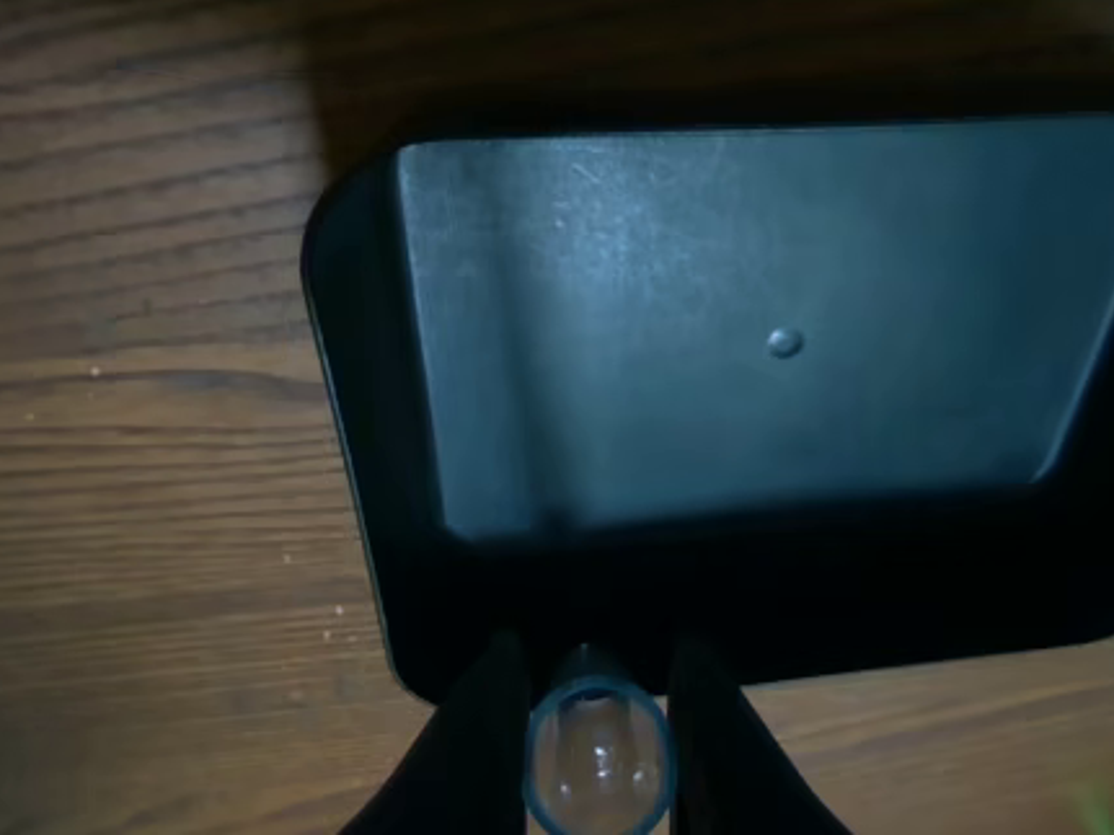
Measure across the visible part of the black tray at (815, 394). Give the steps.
Real size ≈ 11.8 cm
Edge pixels: (858, 124), (890, 663)
Size in the image = √((890 − 858)² + (663 − 124)²) = 540 px
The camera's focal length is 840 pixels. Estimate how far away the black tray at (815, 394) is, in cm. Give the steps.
Distance from the camera = focal length × real size / size in the image = 840 × 11.8 / 540 = 18.4 cm
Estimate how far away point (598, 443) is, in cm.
19.6
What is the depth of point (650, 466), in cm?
20.3
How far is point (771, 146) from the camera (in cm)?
16.3
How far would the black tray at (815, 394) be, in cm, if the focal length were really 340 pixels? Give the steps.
Distance from the camera = focal length × real size / size in the image = 340 × 11.8 / 540 = 7.4 cm
